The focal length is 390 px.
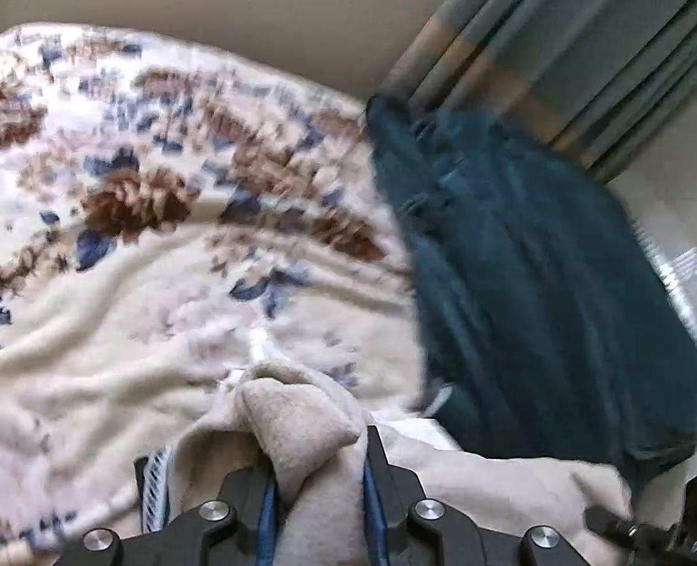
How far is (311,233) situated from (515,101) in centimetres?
86.0

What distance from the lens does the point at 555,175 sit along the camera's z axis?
0.640 metres

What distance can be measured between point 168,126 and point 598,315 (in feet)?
2.248

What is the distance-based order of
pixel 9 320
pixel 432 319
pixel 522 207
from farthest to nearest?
pixel 522 207 → pixel 432 319 → pixel 9 320

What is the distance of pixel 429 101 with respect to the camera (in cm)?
98.0

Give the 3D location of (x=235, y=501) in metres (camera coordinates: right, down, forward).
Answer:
(-0.026, 0.051, 0.077)

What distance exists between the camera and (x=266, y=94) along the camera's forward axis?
0.669 m

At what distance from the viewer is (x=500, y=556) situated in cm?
6.6

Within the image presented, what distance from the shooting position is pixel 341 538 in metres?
0.085

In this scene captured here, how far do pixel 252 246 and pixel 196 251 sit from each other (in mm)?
69

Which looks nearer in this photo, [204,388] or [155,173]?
[204,388]

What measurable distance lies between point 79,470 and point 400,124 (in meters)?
0.727

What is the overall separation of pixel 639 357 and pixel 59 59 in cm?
109.8

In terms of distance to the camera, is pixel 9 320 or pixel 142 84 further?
pixel 142 84

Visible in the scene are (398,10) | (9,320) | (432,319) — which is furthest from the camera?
(398,10)

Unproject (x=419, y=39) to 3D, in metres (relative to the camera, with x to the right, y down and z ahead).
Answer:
(0.197, -0.650, 0.858)

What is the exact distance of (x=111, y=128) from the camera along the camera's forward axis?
1.439 feet

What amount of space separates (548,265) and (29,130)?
2.516ft

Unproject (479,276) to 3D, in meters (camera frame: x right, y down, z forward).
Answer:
(0.185, -0.012, 0.522)

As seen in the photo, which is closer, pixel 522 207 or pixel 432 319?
pixel 432 319

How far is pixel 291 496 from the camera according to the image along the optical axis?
9.0 centimetres

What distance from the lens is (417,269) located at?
0.553m

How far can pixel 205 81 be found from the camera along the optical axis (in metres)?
0.610
